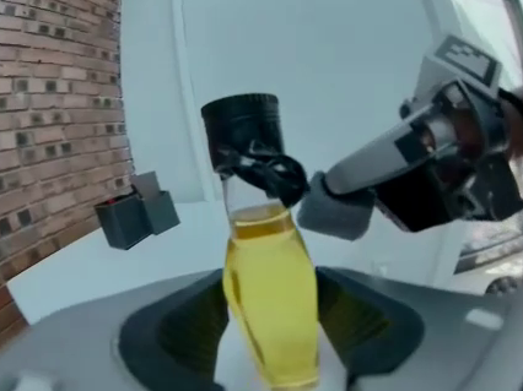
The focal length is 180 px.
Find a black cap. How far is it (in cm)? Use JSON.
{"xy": [243, 129], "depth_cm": 7.7}
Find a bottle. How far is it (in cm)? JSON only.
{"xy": [271, 304], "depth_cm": 8.2}
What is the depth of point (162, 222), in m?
0.435
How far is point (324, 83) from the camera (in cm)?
51.0
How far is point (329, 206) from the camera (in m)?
0.138
